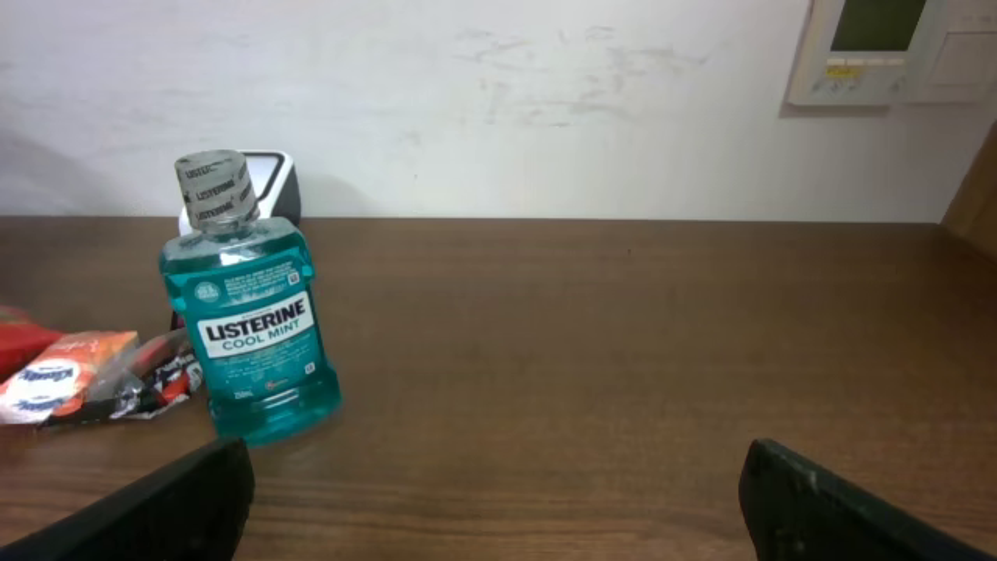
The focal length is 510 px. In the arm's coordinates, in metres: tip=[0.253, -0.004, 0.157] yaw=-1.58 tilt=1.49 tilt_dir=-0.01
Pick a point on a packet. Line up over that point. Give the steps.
Packet: at (42, 390)
Where the gripper would land: below the image
Gap right in the image ≈ -0.271 m
Gap up in the image ≈ 0.159 m
Image right, in the arm's axes = (cos(yaw), sin(yaw)) = (cos(-1.58), sin(-1.58)) = (-0.009, -1.000)
Image up, in the arm's axes = (-sin(yaw), cos(yaw)) = (1.000, -0.009)
Move = gap right · image right + gap up · image up = -0.271 · (-0.009, -1.000) + 0.159 · (1.000, -0.009) = (0.161, 0.270) m
Target = tip + move = (0.253, -0.004) + (0.161, 0.270) = (0.414, 0.266) m
Length of the move = √(0.161² + 0.270²) = 0.314 m
Lined up before the move (within 0.02 m)? 0.314 ≥ 0.02, so no
